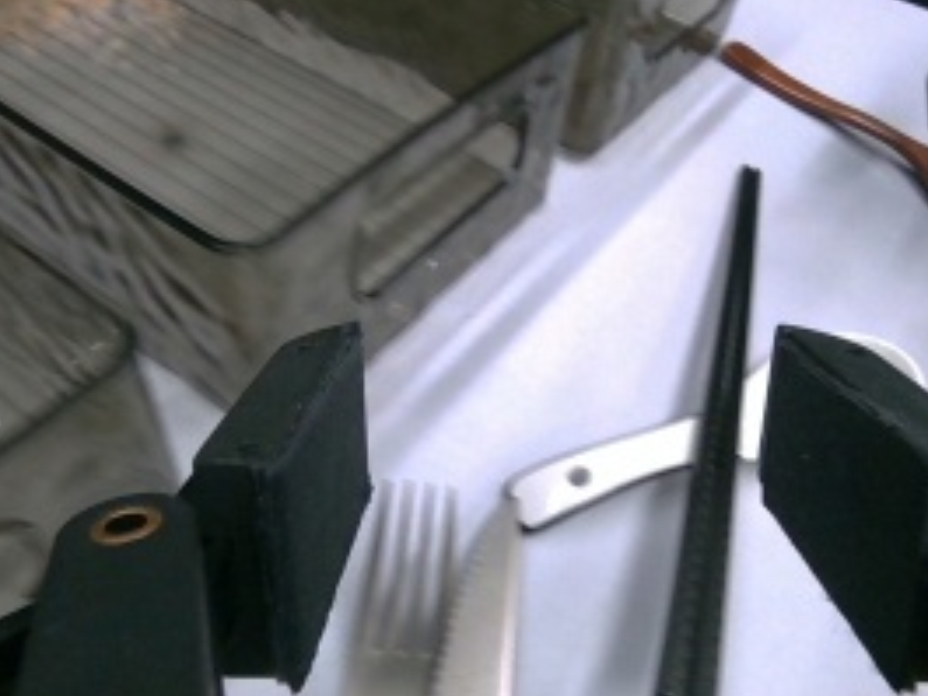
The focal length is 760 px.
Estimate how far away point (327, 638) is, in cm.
18.5
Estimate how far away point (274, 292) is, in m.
0.17
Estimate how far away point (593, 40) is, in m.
0.28
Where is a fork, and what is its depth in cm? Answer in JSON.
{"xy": [411, 561], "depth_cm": 19.9}
